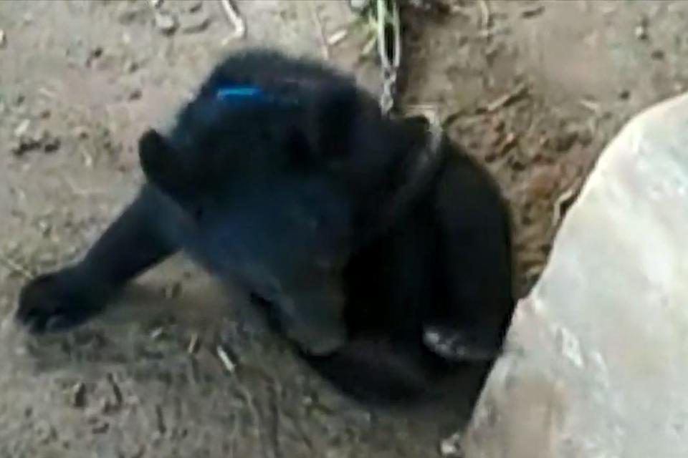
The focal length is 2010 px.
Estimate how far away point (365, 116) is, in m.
1.333
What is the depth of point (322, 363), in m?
1.510
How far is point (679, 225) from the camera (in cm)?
125.3
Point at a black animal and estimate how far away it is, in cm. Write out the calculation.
Pixel: (314, 229)
Opposite edges: (142, 186), (508, 275)
Span in pixels = √((508 - 142)² + (275 - 186)²) = 377 px
Real span ≈ 26.0 cm
Distance = focal length × real span / span in pixels = 2010 × 26.0 / 377 = 138.6 cm
